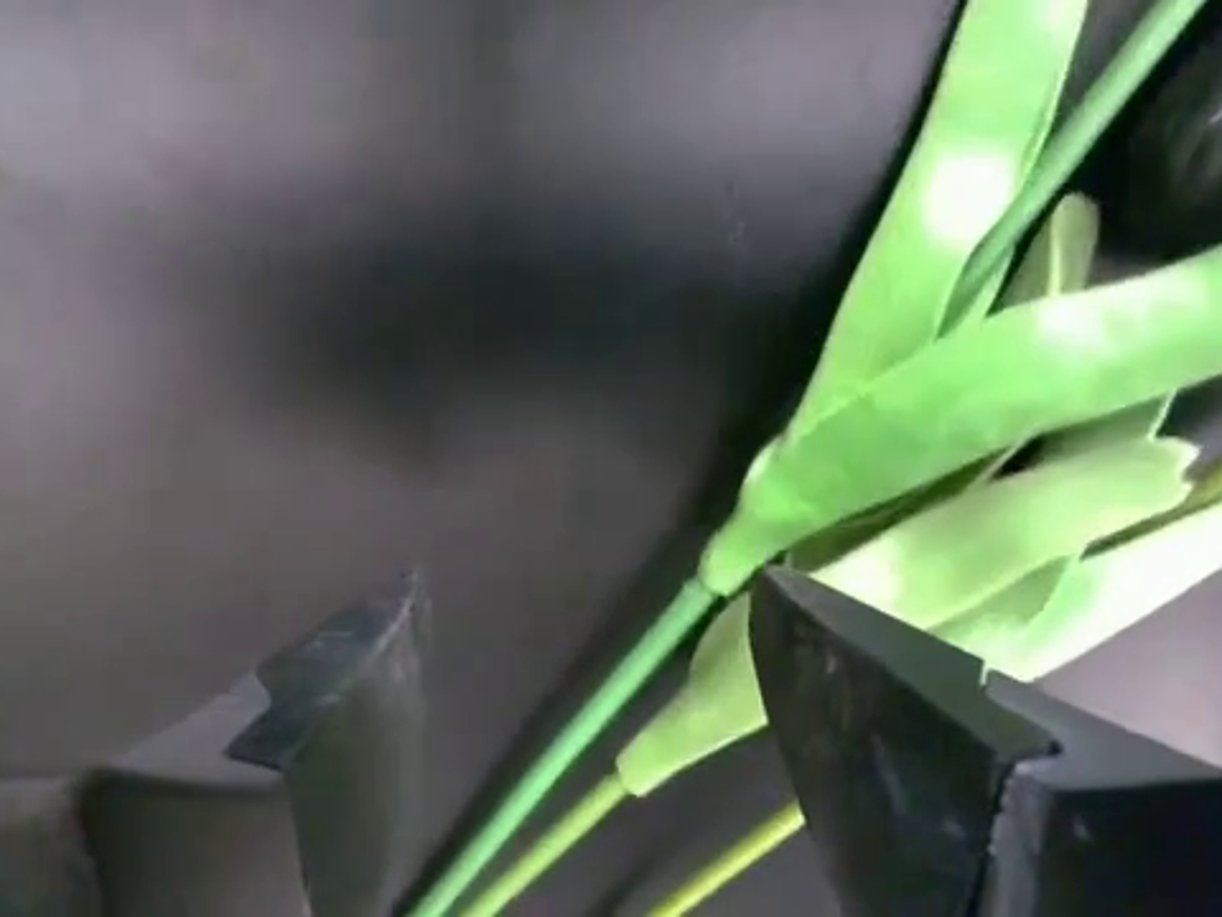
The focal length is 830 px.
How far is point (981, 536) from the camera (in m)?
0.115
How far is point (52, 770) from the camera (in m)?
0.158
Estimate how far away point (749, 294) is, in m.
0.121
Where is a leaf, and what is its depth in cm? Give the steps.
Position in the image: (1070, 357)
Edge pixels: (983, 322), (1032, 437)
Size in the image = √((1032 - 983)² + (437 - 322)²) = 125 px
Real size ≈ 1.6 cm
Distance = focal length · real size / size in the image = 830 · 1.6 / 125 = 10.6 cm
